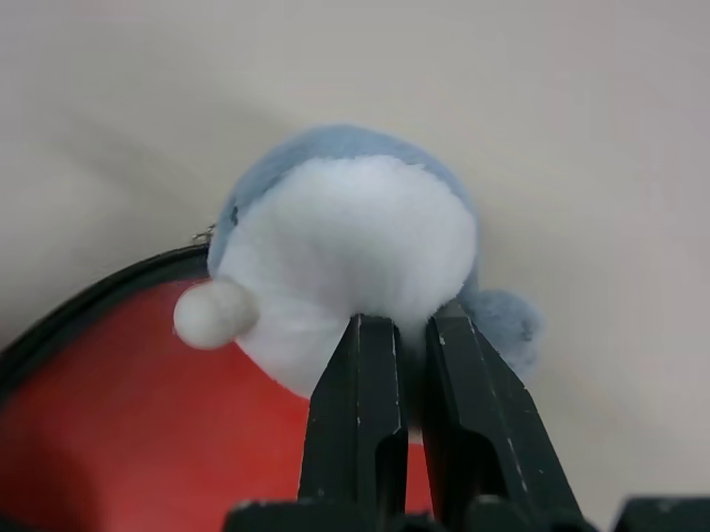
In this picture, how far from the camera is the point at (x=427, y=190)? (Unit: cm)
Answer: The depth is 9.0 centimetres.
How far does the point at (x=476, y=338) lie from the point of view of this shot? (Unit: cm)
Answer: It's 7.6 centimetres away.
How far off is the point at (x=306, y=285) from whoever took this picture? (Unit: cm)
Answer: Approximately 9.3 centimetres.
